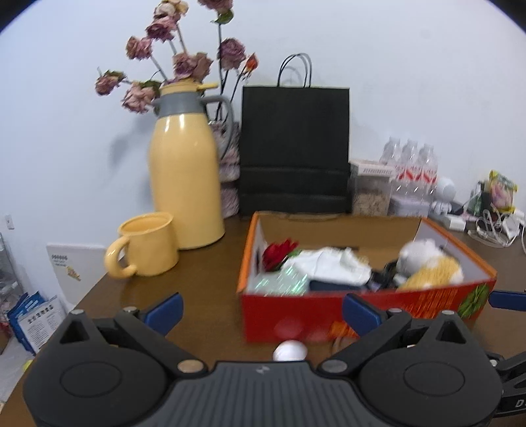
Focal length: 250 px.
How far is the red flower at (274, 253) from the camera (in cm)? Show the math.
True span ≈ 5.5 cm
Edge pixels: (263, 267), (289, 238)
Span in pixels = √((289 − 263)² + (267 − 238)²) = 39 px
Distance from the camera = focal length × true span ÷ span in pixels = 250 × 5.5 ÷ 39 = 35.3 cm
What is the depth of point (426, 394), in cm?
4.1
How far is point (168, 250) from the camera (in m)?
0.377
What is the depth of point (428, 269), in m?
0.246
